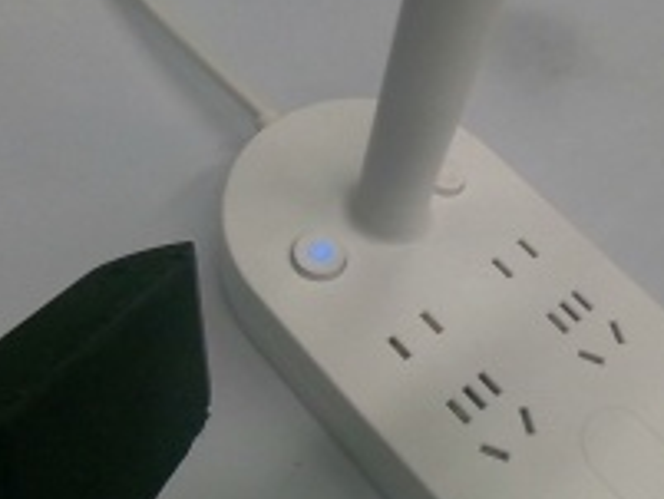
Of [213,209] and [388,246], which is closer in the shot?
[388,246]

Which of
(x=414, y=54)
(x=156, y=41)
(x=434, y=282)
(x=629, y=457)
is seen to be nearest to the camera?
(x=414, y=54)

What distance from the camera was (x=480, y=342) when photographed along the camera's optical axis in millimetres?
203

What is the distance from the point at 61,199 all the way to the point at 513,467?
166 mm

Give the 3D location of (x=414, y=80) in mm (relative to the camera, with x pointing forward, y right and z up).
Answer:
(168, 20, 40)

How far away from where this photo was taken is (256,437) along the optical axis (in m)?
0.214

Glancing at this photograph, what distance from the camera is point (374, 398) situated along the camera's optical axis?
192 mm

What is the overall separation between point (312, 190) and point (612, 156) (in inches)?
5.65

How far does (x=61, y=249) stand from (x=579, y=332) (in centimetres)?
16.2

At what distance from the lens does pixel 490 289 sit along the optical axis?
0.699 ft

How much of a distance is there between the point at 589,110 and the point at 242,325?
0.183 meters

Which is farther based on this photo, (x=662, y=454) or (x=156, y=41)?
(x=156, y=41)

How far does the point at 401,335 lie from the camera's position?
202 millimetres

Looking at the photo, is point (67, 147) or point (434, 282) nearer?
point (434, 282)

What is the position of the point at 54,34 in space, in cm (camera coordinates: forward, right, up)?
(28.9, -10.2, 8.1)

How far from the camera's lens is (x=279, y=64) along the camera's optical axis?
0.296m

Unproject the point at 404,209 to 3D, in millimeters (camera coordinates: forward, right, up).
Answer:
(207, 21, 11)

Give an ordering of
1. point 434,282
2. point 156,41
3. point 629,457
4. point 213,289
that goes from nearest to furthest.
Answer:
point 629,457
point 434,282
point 213,289
point 156,41

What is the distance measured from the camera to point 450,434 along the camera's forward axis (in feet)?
0.616

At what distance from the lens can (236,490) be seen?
0.206 meters

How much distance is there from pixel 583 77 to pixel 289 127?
15.6 centimetres

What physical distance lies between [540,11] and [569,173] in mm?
104

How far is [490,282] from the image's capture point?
215mm
